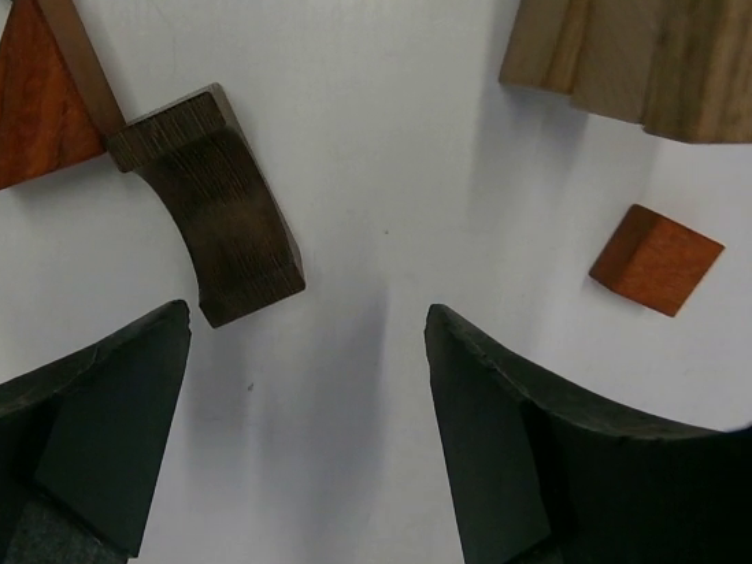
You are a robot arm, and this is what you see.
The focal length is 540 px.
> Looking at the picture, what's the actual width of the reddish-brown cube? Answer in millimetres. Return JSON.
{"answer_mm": 32}
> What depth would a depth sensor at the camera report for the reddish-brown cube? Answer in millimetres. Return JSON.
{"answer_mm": 179}
